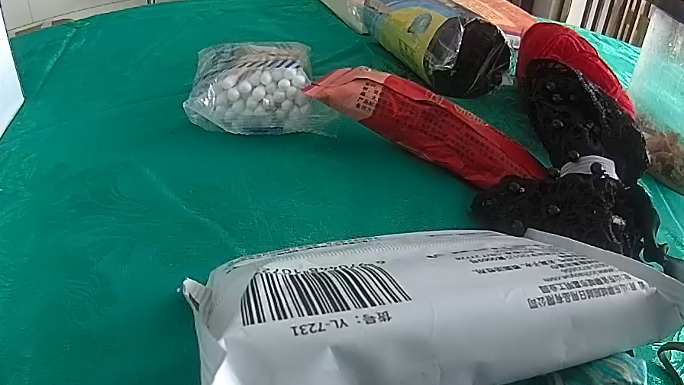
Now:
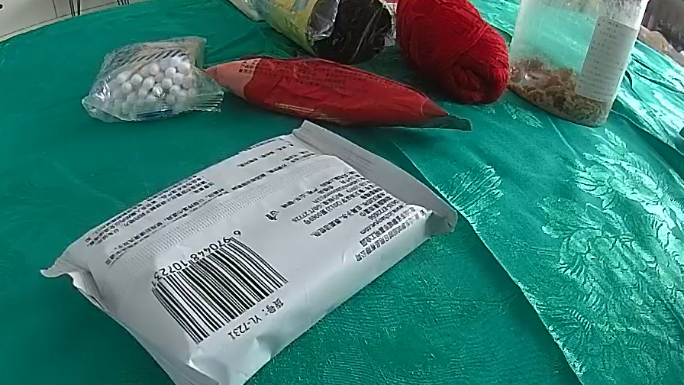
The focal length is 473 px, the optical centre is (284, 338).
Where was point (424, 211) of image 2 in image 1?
moved
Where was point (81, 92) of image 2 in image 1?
[175, 90]
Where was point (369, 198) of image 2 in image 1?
moved
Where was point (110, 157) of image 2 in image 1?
[210, 173]
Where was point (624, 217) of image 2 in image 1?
out of view
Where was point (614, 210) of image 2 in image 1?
out of view
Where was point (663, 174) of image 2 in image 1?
out of view
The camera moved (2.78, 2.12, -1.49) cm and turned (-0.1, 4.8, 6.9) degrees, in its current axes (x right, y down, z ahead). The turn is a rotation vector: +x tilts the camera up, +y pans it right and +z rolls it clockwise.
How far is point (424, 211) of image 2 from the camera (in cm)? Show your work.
Match in image 1: it moved, so can't triangulate
Depth ≈ 15.1 cm
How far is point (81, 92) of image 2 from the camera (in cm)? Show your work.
Match in image 1: (175, 90)
Lens distortion: too large to triangulate
Depth ≈ 26.1 cm
